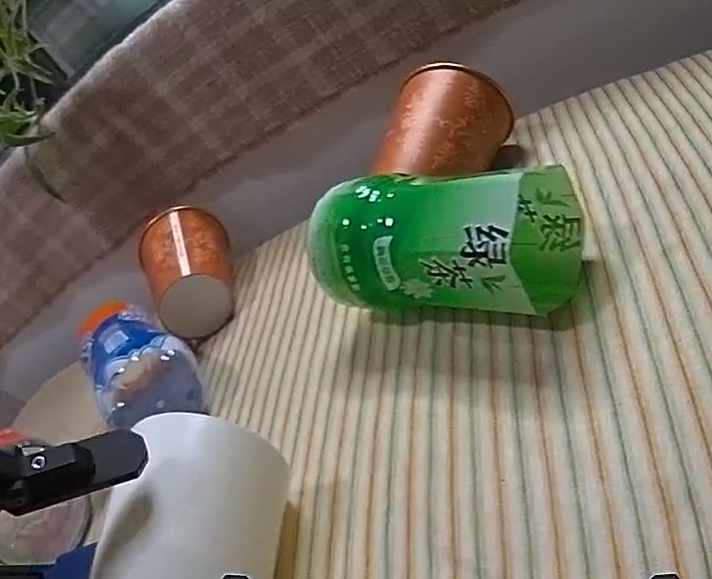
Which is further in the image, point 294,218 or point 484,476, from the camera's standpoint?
point 294,218

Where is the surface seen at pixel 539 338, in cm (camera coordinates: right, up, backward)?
(7.5, -1.9, -24.5)

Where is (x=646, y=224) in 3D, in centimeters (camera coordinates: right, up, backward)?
(12.8, 3.4, -25.6)

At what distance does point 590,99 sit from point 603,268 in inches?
6.64

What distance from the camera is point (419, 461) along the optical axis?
0.234m

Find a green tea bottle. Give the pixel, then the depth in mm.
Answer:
(454,246), 235 mm

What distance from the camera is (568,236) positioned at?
242 millimetres

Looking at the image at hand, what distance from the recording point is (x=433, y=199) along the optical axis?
248mm

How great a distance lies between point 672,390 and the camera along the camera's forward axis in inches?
7.46

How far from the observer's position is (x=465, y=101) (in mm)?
328

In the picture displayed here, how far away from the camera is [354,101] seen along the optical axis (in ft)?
1.448

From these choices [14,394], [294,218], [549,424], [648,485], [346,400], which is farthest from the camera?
[14,394]

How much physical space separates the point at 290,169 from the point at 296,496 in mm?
287

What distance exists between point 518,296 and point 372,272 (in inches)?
2.72

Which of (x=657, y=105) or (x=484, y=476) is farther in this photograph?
(x=657, y=105)

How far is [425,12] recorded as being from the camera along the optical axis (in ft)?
1.293

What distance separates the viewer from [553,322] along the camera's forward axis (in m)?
0.246

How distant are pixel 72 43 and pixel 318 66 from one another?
0.928 feet
